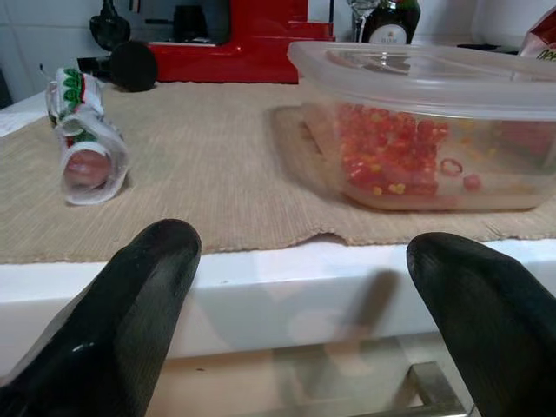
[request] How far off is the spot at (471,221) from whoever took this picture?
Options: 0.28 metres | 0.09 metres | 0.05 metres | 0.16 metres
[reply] 0.16 metres
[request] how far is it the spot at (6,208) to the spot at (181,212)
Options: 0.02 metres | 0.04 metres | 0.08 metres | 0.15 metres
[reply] 0.08 metres
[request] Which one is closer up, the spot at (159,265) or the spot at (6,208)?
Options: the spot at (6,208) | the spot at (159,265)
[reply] the spot at (159,265)
